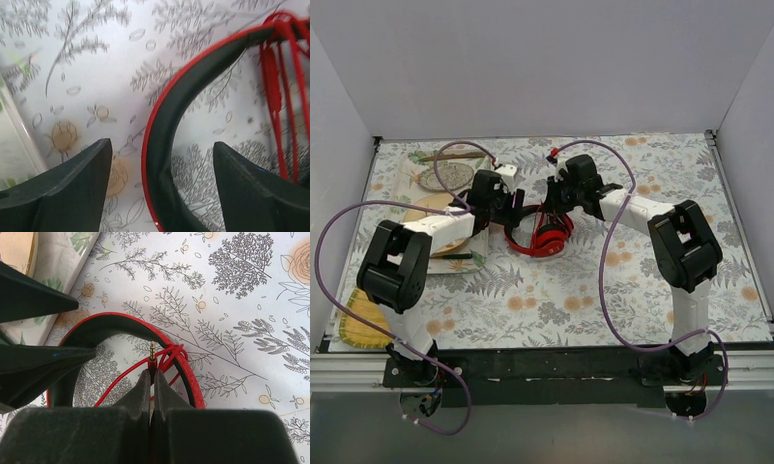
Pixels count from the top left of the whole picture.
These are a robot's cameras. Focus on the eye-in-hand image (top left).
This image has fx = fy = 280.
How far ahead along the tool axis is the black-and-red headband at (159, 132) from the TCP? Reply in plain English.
Counting only the direction the gripper points, the black-and-red headband at (159, 132) is ahead of the jaw tips by 0.8 cm.

